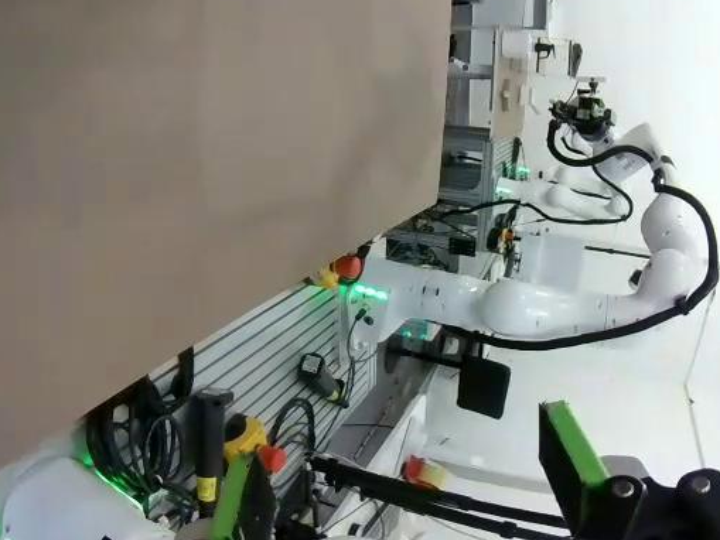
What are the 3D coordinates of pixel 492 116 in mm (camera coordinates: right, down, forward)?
(747, -882, 2755)

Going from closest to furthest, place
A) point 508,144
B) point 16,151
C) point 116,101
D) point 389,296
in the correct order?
point 16,151, point 116,101, point 389,296, point 508,144

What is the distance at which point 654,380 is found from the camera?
14.677 feet

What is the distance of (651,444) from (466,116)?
3.685 meters

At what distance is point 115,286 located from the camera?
0.390 metres

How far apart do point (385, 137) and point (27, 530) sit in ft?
2.594

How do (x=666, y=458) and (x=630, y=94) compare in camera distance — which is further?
(x=630, y=94)

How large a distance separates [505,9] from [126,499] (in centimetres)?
428.7

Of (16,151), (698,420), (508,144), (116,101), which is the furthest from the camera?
(698,420)

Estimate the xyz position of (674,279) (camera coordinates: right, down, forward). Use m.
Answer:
(0.596, 0.011, 0.845)

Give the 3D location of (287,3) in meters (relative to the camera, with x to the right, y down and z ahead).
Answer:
(-0.085, -0.305, 0.528)

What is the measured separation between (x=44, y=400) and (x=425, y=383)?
176.04 inches

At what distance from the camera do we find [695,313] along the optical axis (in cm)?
414.5

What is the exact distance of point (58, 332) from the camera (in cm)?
34.1

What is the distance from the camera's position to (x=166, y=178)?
1.392ft

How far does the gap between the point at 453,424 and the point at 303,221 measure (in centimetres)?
386.4

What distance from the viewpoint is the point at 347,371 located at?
1172 millimetres

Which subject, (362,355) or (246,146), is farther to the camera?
(362,355)

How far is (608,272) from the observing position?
433.1 centimetres

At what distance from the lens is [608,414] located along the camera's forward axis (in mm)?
4053

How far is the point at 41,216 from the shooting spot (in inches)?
12.28

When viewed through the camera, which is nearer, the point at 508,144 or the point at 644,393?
the point at 508,144

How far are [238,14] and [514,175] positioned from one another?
3.000 meters
